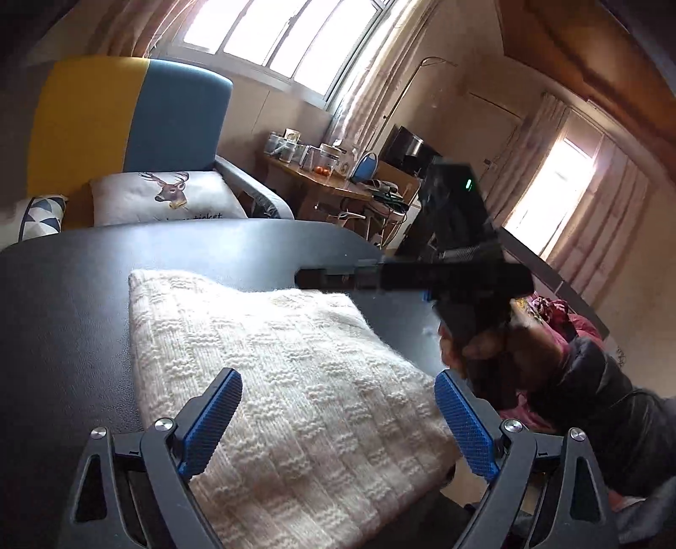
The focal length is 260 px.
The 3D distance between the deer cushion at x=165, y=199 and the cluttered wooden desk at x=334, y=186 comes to 30.7 inches.
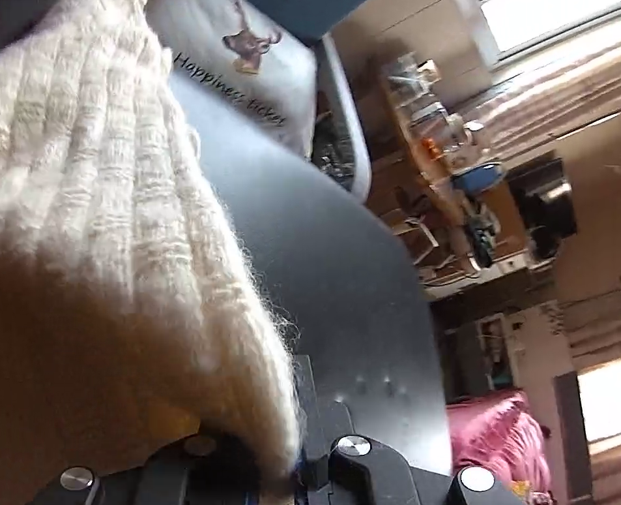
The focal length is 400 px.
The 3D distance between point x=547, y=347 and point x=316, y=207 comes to 109.0 inches.
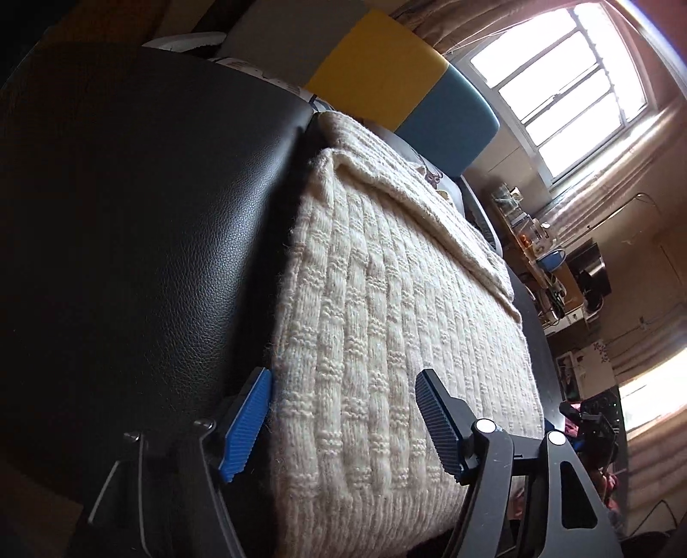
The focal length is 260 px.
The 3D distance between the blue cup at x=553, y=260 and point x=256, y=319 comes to 91.5 inches.
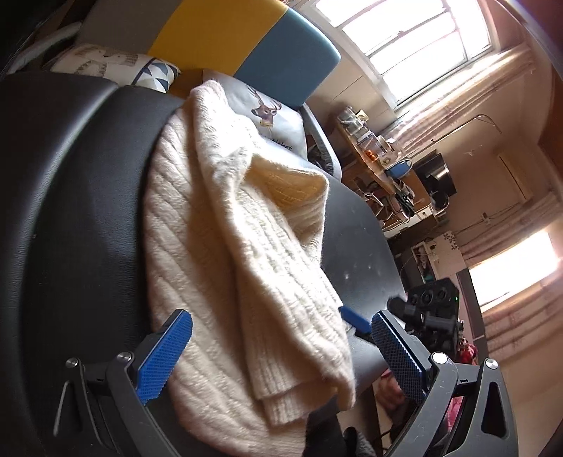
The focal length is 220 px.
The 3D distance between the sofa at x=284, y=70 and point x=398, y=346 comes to 39.9 inches.
